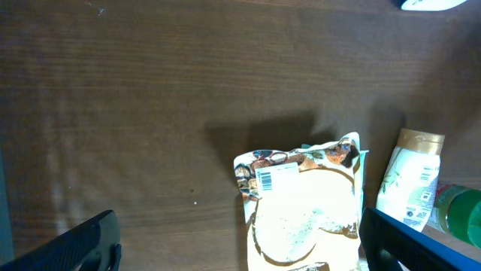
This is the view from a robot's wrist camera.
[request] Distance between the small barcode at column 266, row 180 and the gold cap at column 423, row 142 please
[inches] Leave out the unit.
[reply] 8.1
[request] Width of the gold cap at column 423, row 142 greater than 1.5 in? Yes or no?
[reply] no
